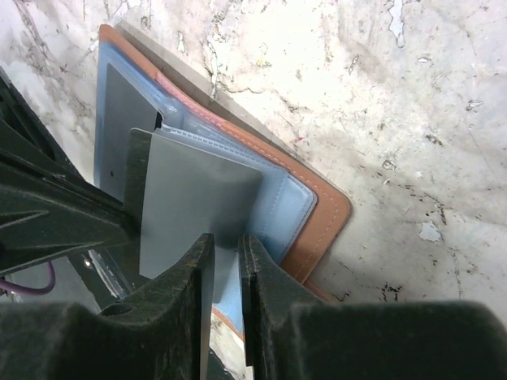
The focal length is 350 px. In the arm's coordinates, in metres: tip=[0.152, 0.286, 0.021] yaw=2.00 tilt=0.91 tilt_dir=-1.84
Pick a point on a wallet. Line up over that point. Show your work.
Wallet: pixel (320, 220)
Going straight down, the gripper lands at: (230, 239)
Error right in the picture ≈ 0.037 m
Error up in the picture ≈ 0.017 m
Picture right, in the arm's axes = (cos(yaw), sin(yaw)) = (cos(2.00), sin(2.00)) = (-0.416, 0.909)
Picture up, in the arm's axes = (-sin(yaw), cos(yaw)) = (-0.909, -0.416)
Move = error right * picture right + error up * picture up = 0.037 * (-0.416, 0.909) + 0.017 * (-0.909, -0.416) = (-0.031, 0.027) m
Target = tip + move = (0.152, 0.286) + (-0.031, 0.027) = (0.121, 0.313) m
Length of the move = sqrt((-0.031)^2 + 0.027^2) = 0.041 m
Lined up already (within 0.02 m)? 0.041 >= 0.02, so no
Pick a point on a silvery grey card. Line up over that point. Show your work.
Silvery grey card: pixel (199, 195)
Going straight down, the gripper lands at: (230, 239)
Error right in the picture ≈ -0.011 m
Error up in the picture ≈ 0.019 m
Picture right, in the arm's axes = (cos(yaw), sin(yaw)) = (cos(2.00), sin(2.00)) = (-0.416, 0.909)
Picture up, in the arm's axes = (-sin(yaw), cos(yaw)) = (-0.909, -0.416)
Move = error right * picture right + error up * picture up = -0.011 * (-0.416, 0.909) + 0.019 * (-0.909, -0.416) = (-0.013, -0.018) m
Target = tip + move = (0.152, 0.286) + (-0.013, -0.018) = (0.139, 0.268) m
Length of the move = sqrt((-0.013)^2 + (-0.018)^2) = 0.022 m
Lined up already (within 0.02 m)? 0.022 >= 0.02, so no
